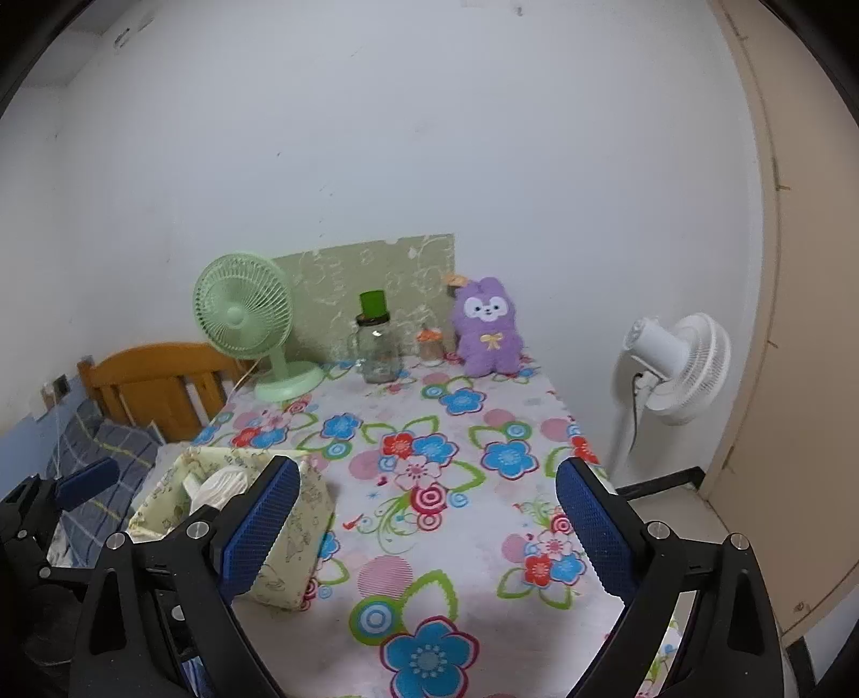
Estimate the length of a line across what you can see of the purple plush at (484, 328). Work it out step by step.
Actual size ≈ 12.0 cm
Endpoints: (458, 335), (514, 322)
Apparent size = √((514 - 458)² + (335 - 322)²) = 57 px
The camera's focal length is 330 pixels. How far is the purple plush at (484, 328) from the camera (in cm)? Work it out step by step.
Distance = focal length · actual size / apparent size = 330 · 12.0 / 57 = 69.5 cm
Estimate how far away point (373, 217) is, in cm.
67.6
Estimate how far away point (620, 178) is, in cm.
60.8
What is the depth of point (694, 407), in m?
0.536
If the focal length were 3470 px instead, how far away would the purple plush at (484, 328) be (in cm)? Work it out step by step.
Distance = focal length · actual size / apparent size = 3470 · 12.0 / 57 = 730.5 cm
